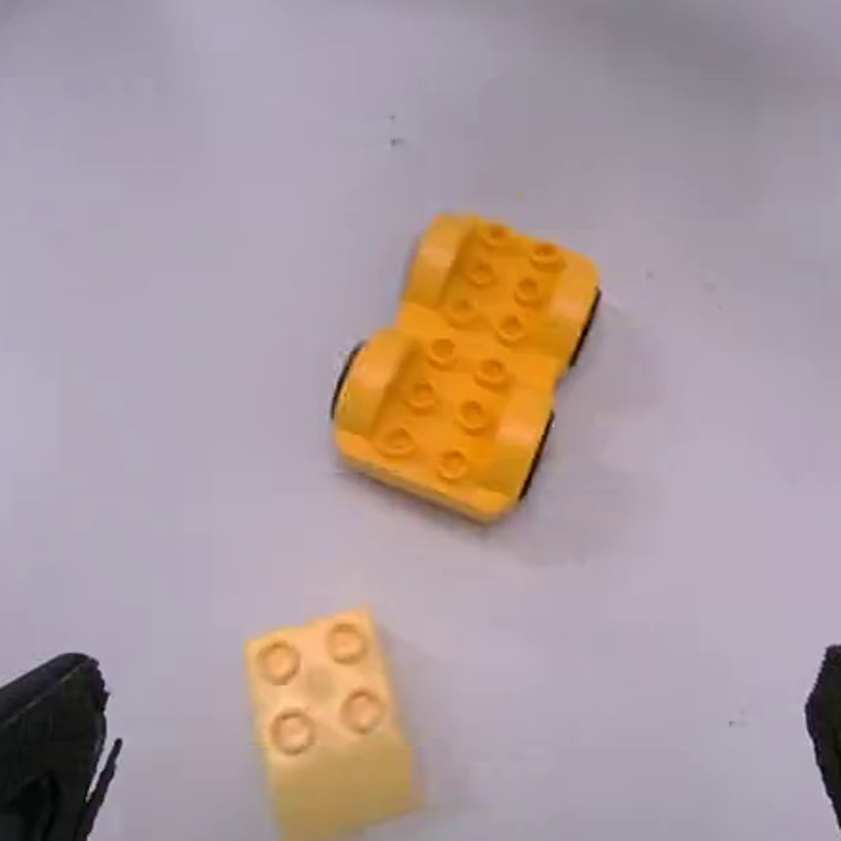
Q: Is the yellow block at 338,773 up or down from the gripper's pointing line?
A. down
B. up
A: A
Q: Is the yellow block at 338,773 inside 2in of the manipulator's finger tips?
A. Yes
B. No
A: B
